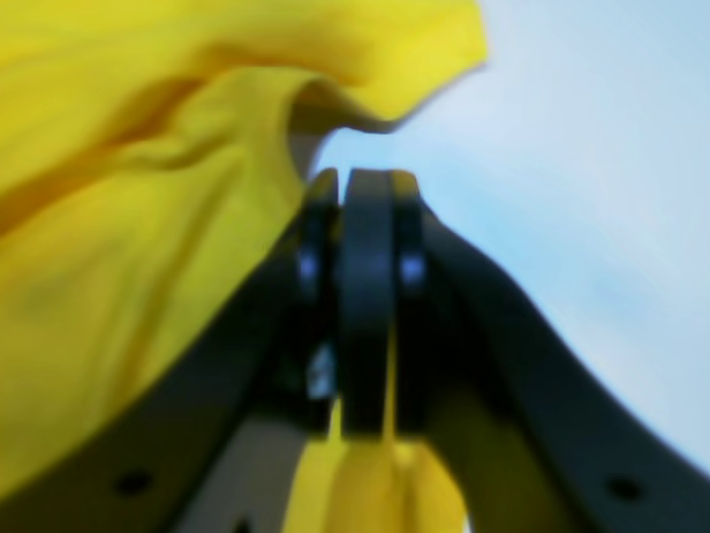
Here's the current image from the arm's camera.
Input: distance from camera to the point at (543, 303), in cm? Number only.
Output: 19.1
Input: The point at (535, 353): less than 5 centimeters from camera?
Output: No.
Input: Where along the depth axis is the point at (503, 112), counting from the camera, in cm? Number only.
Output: 19.2
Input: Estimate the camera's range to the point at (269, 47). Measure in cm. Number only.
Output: 17.6
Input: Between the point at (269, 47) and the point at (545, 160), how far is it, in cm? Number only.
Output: 8.8
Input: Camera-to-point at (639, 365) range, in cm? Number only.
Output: 18.8
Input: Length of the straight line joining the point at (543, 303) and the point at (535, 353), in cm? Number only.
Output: 12.2
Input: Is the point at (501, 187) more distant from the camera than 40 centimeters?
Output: No.
